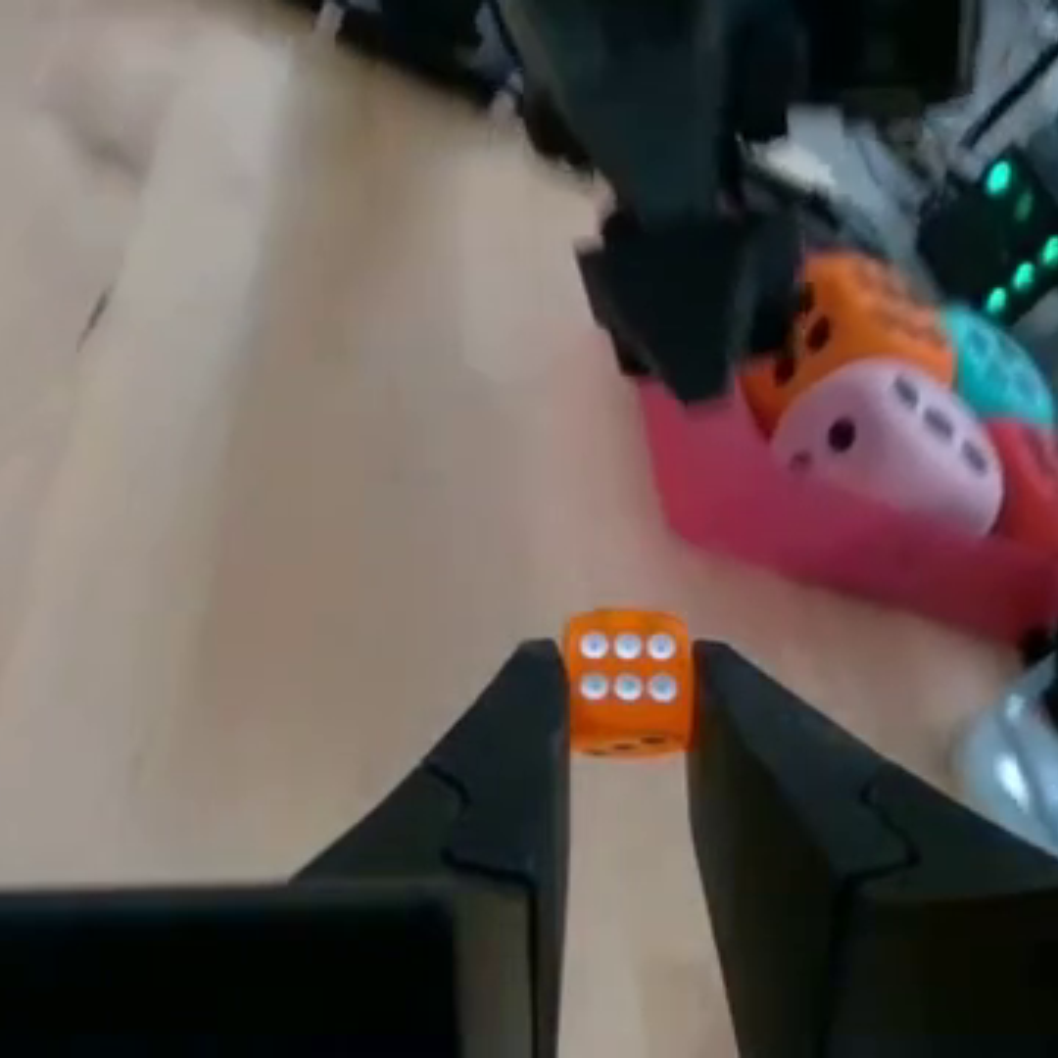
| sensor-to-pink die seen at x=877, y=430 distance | 42 centimetres |
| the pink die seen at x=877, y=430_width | 10 centimetres |
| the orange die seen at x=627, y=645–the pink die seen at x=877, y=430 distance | 35 centimetres |
